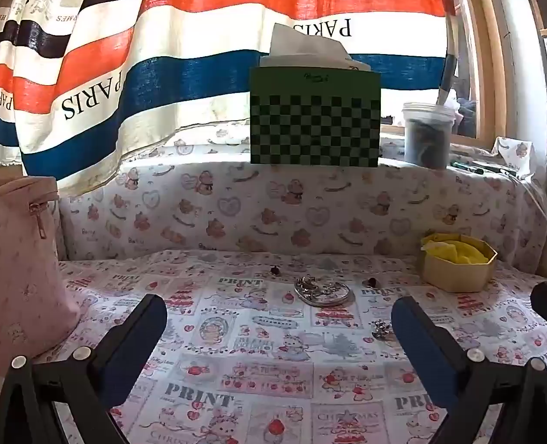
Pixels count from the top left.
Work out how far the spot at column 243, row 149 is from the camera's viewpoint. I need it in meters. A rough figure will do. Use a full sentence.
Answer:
The range from the camera to the spot at column 243, row 149 is 0.48 m.
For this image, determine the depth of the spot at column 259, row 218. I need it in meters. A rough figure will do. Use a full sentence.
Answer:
The estimated depth of the spot at column 259, row 218 from the camera is 0.40 m.
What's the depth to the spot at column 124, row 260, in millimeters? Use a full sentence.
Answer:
From the viewpoint of this photo, the spot at column 124, row 260 is 398 mm away.
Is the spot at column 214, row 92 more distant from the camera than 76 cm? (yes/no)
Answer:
no
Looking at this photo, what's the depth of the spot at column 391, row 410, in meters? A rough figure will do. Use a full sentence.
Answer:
From where the picture was taken, the spot at column 391, row 410 is about 0.15 m away.
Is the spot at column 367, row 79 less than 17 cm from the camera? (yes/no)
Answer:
no
